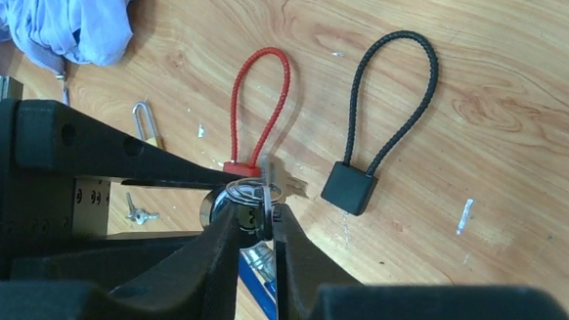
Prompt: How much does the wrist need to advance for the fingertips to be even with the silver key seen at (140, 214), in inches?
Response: 6.9 in.

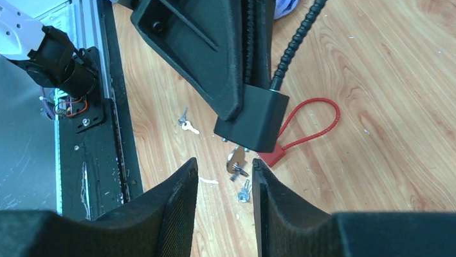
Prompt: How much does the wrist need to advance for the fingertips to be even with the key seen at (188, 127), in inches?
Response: 8.9 in.

